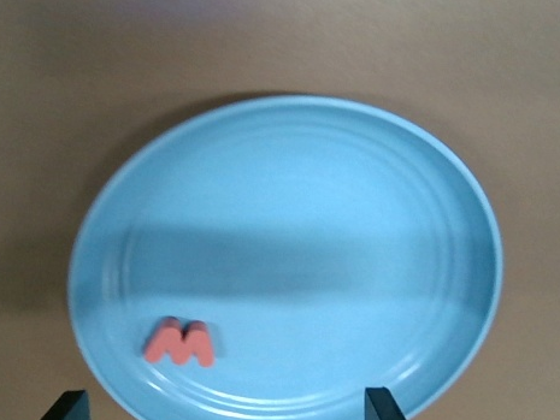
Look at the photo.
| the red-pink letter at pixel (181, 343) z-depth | 230 millimetres |
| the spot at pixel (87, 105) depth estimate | 189 millimetres |
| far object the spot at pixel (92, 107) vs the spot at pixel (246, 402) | The spot at pixel (246, 402) |
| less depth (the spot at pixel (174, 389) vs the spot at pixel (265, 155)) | The spot at pixel (265, 155) |
